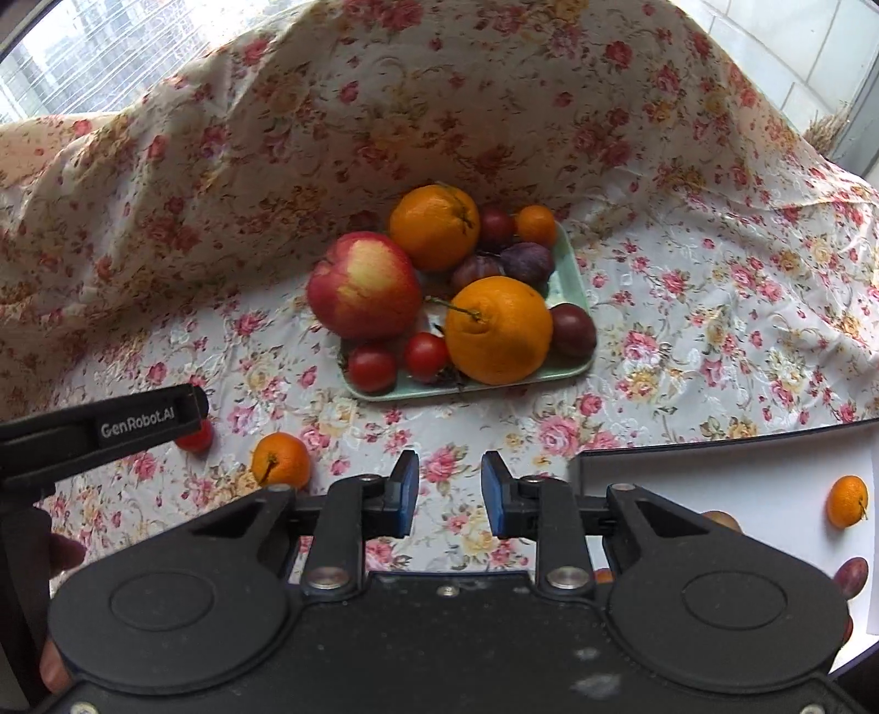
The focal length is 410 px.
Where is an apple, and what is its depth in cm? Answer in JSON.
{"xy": [364, 291], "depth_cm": 23.5}
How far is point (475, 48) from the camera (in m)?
0.214
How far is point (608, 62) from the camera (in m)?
0.223
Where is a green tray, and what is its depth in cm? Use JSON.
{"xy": [566, 286], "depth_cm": 29.8}
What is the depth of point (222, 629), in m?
0.040
